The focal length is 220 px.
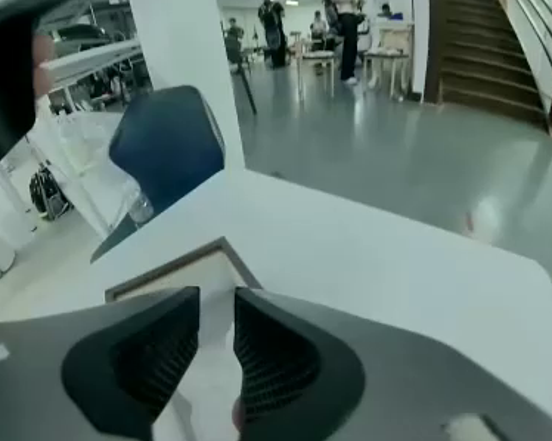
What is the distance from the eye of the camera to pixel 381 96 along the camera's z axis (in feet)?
7.20

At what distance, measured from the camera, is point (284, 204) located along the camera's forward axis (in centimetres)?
36.4

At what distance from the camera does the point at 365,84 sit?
2.49m

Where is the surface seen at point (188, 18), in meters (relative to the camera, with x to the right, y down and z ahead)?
(-0.283, -0.732, 0.565)

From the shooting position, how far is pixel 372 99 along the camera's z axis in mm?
2139

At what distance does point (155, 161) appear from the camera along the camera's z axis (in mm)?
650

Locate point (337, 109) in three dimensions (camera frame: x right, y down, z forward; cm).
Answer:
(62.3, -102.5, 200.1)

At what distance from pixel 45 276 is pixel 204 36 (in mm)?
1743

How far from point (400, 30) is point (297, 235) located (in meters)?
2.65

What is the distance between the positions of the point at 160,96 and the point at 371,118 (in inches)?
70.28

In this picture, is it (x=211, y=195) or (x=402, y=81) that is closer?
(x=211, y=195)

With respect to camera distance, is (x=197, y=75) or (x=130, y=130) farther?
(x=197, y=75)

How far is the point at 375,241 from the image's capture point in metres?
0.30

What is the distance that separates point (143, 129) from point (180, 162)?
183mm

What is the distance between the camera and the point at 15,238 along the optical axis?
47.58 inches

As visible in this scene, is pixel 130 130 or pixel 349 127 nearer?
pixel 130 130

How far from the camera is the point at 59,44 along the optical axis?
54.5 centimetres
